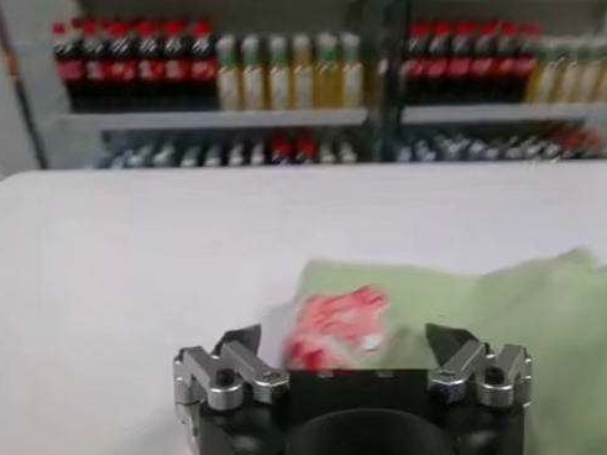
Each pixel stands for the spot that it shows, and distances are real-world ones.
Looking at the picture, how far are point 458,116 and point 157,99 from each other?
3.006 ft

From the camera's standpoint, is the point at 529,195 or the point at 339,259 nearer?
the point at 339,259

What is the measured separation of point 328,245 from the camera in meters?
0.389

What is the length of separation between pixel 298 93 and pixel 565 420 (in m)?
1.140

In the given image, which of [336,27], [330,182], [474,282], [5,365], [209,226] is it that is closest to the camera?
[5,365]

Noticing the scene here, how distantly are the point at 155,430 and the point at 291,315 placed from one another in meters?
0.117

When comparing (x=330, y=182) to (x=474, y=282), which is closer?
(x=474, y=282)

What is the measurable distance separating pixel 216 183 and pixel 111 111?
850mm

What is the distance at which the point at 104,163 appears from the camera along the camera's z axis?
4.307 ft

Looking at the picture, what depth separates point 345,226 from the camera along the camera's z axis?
1.383 ft

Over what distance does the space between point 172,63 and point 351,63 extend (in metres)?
0.514

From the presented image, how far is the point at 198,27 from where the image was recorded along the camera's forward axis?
45.91 inches

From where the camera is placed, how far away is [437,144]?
55.32 inches

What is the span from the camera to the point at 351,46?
1.196 m

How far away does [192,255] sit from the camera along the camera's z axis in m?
0.374

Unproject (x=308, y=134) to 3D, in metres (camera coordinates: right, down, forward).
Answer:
(0.018, -0.323, 1.423)

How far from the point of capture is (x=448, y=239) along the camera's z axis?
1.302 ft

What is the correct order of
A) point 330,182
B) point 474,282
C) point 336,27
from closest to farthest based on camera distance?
point 474,282, point 330,182, point 336,27

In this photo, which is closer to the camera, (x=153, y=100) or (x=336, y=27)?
(x=153, y=100)

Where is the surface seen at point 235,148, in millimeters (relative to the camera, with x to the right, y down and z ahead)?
(-227, -262, 1384)

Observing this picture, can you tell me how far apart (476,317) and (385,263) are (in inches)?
3.60

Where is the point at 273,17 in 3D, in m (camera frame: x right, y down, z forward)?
(-0.099, -0.708, 1.393)

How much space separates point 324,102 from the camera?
1.251 meters
